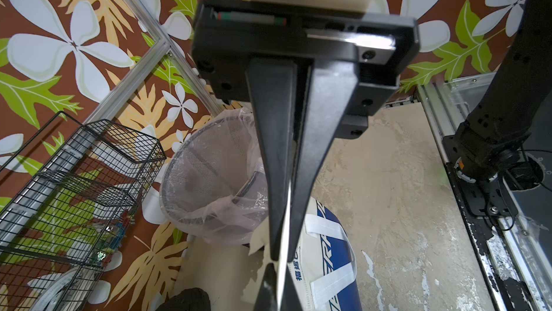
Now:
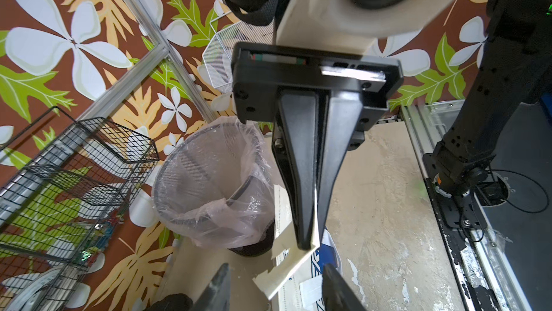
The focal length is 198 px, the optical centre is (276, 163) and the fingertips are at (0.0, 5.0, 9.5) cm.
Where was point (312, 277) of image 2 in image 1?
[324, 274]
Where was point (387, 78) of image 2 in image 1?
[398, 45]
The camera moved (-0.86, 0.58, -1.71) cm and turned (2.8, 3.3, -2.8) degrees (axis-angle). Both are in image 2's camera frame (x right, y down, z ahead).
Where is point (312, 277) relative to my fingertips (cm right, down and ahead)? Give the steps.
Match in image 1: (324, 274)
Lens distortion: small
Corrected for the turn = (324, 274) rotated by (-2.8, -3.3, 2.8) degrees = (308, 288)
Parallax in y = 288 - 277 = 11 px
Pixels from centre = 288 - 163 = 125 px
Depth = (focal length * move down - pixels from centre * move ahead) / parallax = (198 * 0.58 - 125 * (-1.71)) / 11 = (114.84 - (-213.75)) / 11 = 328.59 / 11 = 29.9 cm
Right of the camera: about 5.5 cm
Down from the camera: about 16.0 cm
Offset = (right, down, depth) - fingertips = (5.5, 16.0, 29.9) - (0.0, 5.0, 9.5) = (5.5, 11.0, 20.4) cm
Would the fingertips close on that exact spot? no
